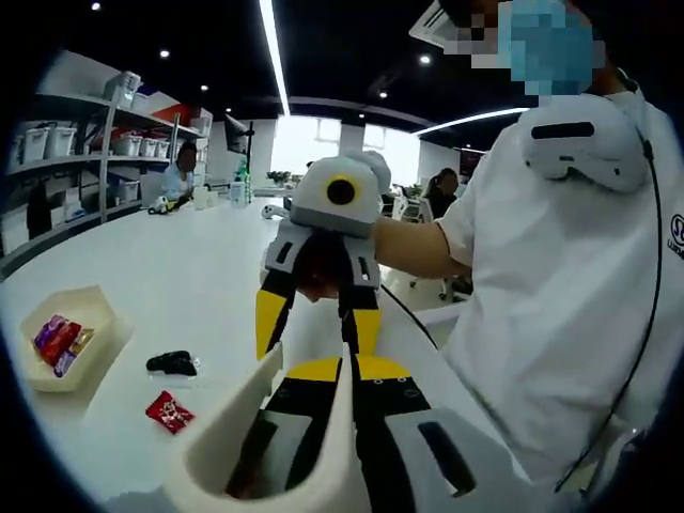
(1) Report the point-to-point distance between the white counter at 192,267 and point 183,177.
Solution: 188.8 cm.
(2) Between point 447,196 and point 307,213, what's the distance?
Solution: 189.4 cm.
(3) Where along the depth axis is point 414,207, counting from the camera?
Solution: 377.5 cm.
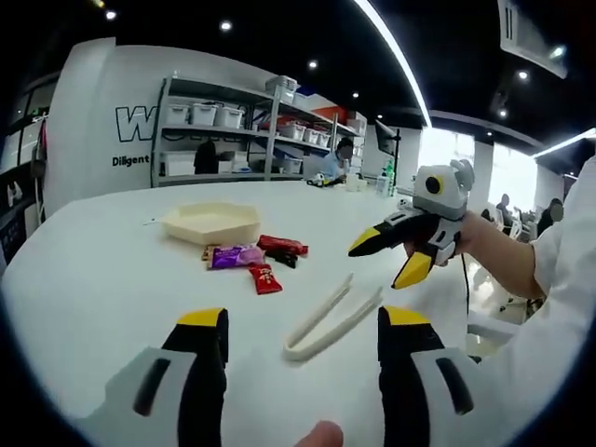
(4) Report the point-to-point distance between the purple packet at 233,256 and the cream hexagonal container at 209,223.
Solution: 17.0 cm.
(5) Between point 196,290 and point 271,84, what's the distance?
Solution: 308.5 cm.
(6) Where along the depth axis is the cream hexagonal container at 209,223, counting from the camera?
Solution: 38.6 cm.
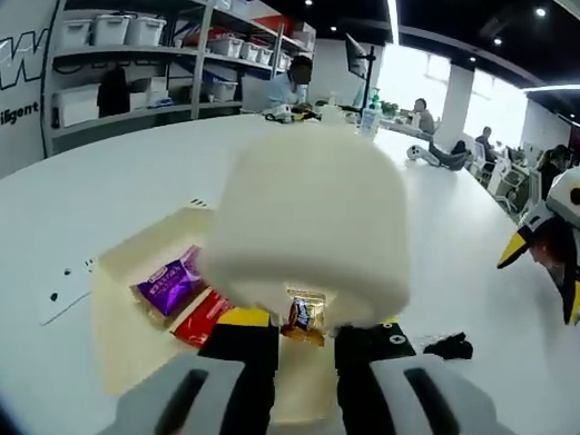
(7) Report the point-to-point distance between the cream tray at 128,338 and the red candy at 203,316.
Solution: 5.9 cm.
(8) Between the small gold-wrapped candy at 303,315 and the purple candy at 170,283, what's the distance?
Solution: 10.5 cm.
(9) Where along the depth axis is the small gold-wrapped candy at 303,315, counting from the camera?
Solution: 10.6 cm.
